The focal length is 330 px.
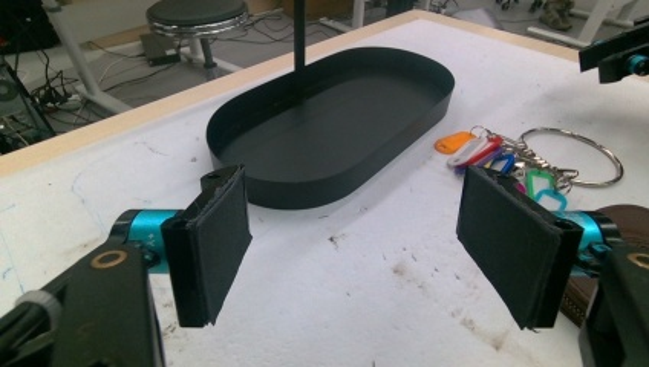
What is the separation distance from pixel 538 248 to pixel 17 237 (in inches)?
12.61

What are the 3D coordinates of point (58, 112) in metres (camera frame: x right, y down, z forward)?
(-1.233, -0.331, 1.528)

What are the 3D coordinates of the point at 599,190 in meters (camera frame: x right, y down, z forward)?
(0.238, 0.006, 0.286)

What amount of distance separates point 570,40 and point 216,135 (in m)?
2.706

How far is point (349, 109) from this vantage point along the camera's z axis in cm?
37.3

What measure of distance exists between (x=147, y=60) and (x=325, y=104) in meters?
1.929

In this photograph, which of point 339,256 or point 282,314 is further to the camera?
point 339,256

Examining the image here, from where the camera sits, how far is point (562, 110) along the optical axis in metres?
0.383

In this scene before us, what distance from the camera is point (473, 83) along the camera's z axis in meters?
0.429

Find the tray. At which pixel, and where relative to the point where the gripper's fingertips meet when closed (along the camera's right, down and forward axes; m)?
(306, 188), offset (-0.023, -0.004, 0.136)

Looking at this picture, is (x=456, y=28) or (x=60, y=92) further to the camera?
(x=60, y=92)

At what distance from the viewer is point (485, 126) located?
356mm

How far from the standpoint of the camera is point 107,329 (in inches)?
2.00

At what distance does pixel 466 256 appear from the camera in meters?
0.234

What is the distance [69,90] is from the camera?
1595mm

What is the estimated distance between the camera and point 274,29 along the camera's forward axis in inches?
90.85

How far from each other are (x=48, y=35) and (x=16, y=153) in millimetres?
2174

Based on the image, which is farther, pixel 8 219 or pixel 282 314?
pixel 8 219
